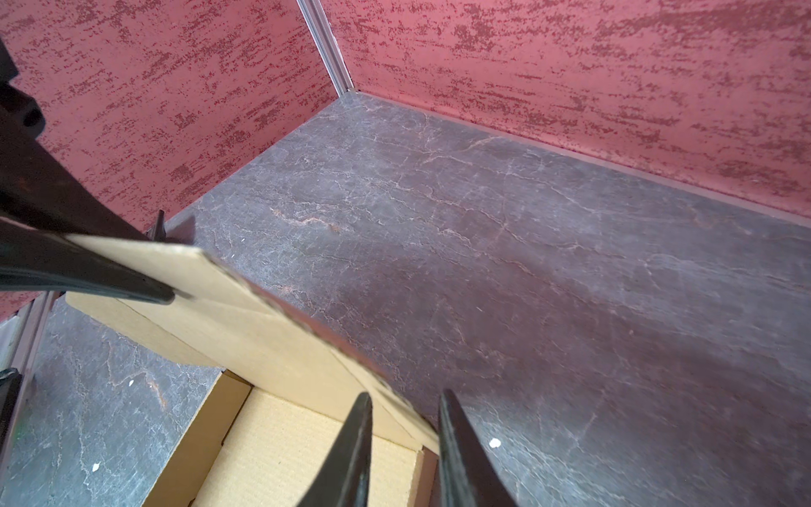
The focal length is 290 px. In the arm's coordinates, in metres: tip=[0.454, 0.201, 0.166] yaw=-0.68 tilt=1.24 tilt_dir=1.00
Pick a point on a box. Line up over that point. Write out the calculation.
Box: at (249, 455)
Spot straight below the gripper: (460, 472)
Offset right in the image ≈ -0.173 m
Offset up in the image ≈ 0.016 m
Image right, in the arm's axes = (cos(yaw), sin(yaw)) = (cos(-0.68), sin(-0.68)) = (0.778, -0.629)
Image up, in the arm's axes = (-sin(yaw), cos(yaw)) = (0.629, 0.778)
Move = offset right · image right + offset up · image up = -0.173 · (0.778, -0.629) + 0.016 · (0.629, 0.778) = (-0.125, 0.121) m
Target = tip + move = (0.454, 0.201) + (-0.125, 0.121) = (0.329, 0.322) m
Length of the move = √((-0.125)² + 0.121²) = 0.174 m
Lined up to begin with (within 0.02 m)? 0.174 ≥ 0.02, so no
